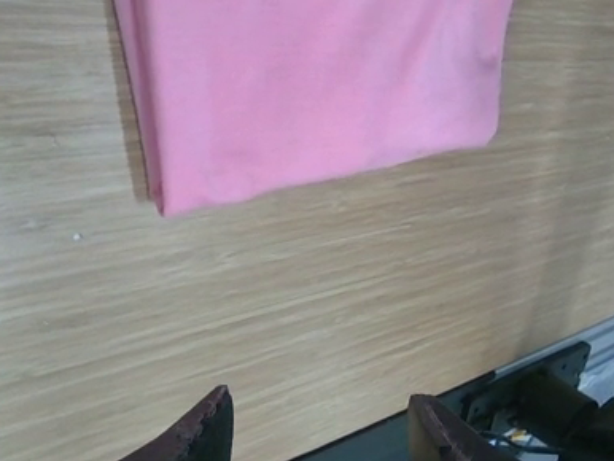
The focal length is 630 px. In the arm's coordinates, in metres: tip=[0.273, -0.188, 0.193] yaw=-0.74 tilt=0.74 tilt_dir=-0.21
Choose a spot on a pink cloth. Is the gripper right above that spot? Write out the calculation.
Pink cloth: pixel (295, 59)
Where the gripper would land: (68, 193)
Offset right in the picture ~ 0.110 m
Offset up in the picture ~ 0.047 m
Picture right, in the arm's axes = (cos(yaw), sin(yaw)) = (cos(-0.74), sin(-0.74)) = (0.738, -0.674)
Picture up, in the arm's axes = (-sin(yaw), cos(yaw)) = (0.674, 0.738)
Move = offset right * picture right + offset up * picture up = 0.110 * (0.738, -0.674) + 0.047 * (0.674, 0.738) = (0.113, -0.039) m
New position = tip + move = (0.273, -0.188) + (0.113, -0.039) = (0.386, -0.227) m
Distance to move = sqrt(0.113**2 + (-0.039)**2) = 0.120 m
Lined up (within 0.02 m)? 0.120 >= 0.02, so no
